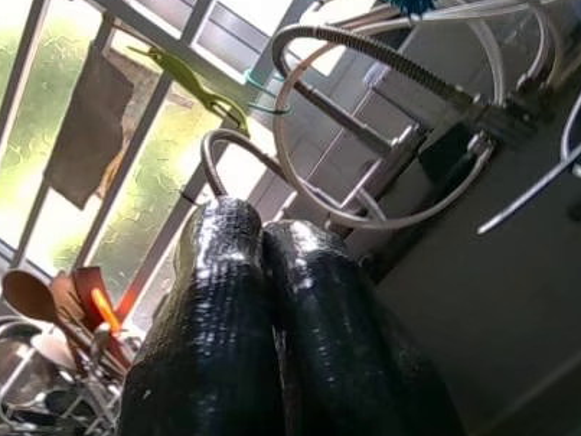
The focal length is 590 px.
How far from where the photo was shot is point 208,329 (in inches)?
2.39

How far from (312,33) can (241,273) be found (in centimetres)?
51.1

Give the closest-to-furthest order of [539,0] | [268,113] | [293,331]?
[293,331] → [539,0] → [268,113]

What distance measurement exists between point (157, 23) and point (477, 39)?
15.65 inches

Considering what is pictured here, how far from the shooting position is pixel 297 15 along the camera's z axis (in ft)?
2.25

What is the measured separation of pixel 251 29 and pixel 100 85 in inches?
8.96

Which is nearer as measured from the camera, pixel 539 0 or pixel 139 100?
pixel 539 0

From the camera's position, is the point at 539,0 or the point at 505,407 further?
the point at 505,407

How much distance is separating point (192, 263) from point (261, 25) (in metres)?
0.73

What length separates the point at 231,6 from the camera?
29.79 inches

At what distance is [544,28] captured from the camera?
46.5cm

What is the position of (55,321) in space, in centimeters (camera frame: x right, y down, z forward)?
(-35.3, 15.5, 83.3)

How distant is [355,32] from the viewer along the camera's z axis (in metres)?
0.53

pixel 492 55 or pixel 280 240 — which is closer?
pixel 280 240

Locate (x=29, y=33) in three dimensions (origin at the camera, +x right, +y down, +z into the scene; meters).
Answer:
(-0.373, -0.263, 0.802)

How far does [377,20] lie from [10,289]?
63.5 cm

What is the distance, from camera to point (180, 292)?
0.07m

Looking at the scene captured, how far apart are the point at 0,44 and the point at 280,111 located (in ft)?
1.71

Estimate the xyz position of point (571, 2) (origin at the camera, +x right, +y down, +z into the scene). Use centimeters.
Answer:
(24.3, -18.7, 53.3)

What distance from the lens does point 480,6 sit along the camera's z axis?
1.692 feet

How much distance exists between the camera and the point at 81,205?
867 mm

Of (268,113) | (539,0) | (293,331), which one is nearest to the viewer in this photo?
(293,331)

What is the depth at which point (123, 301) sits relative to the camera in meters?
0.89
